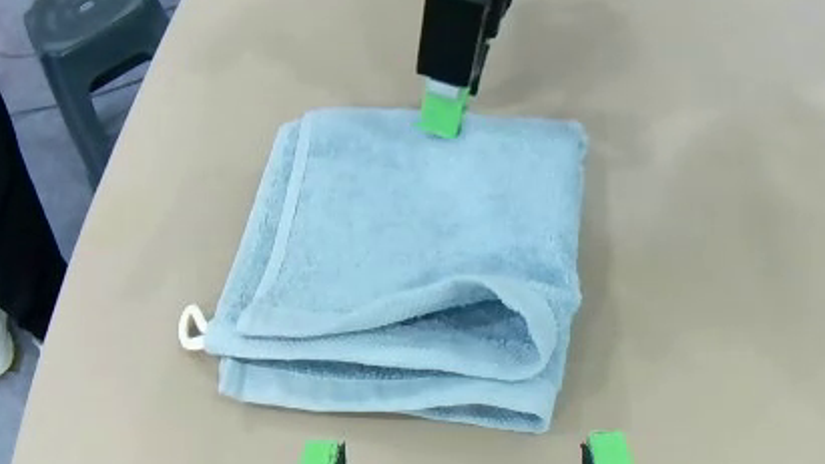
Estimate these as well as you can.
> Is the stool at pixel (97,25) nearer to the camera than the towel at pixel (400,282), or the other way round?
the towel
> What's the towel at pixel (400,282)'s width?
18 cm
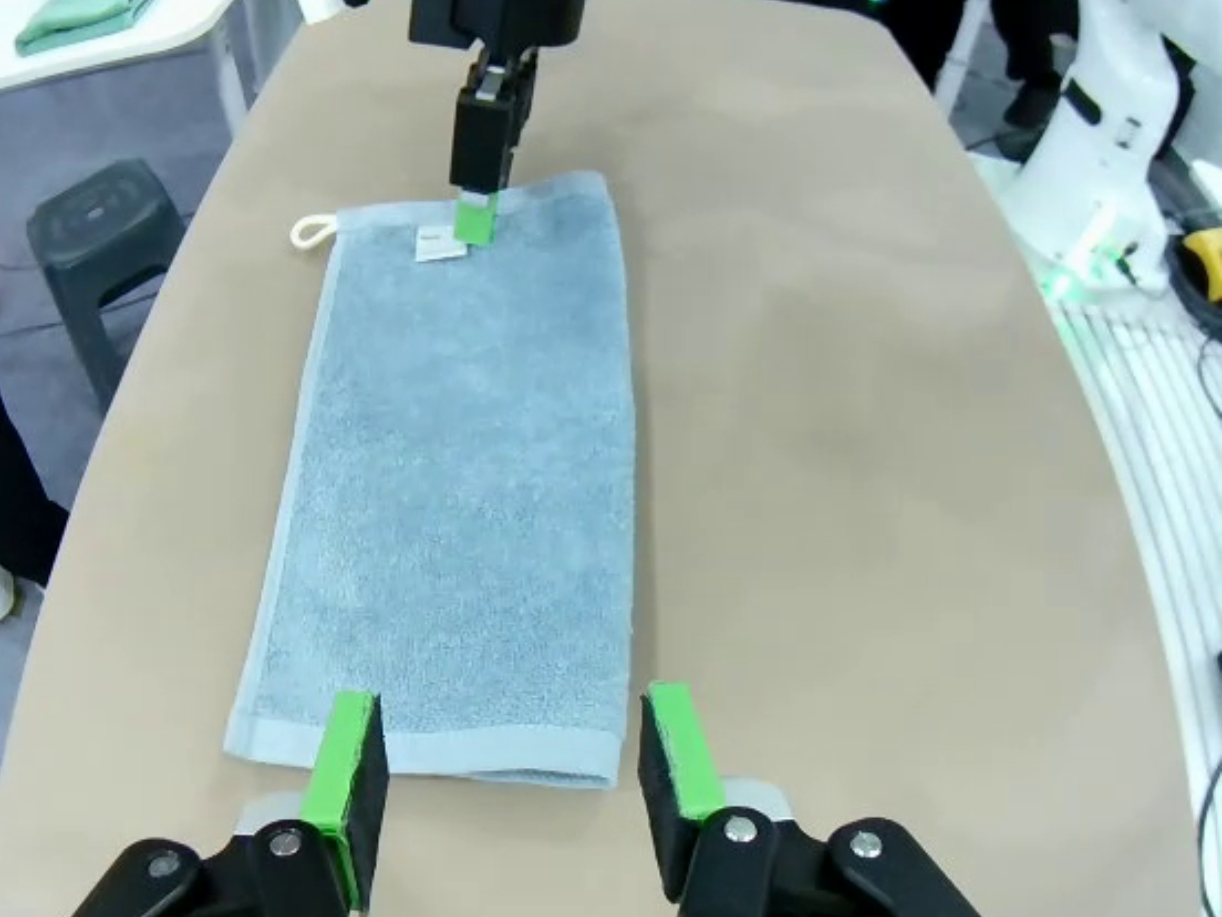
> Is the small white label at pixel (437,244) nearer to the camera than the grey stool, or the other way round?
the small white label
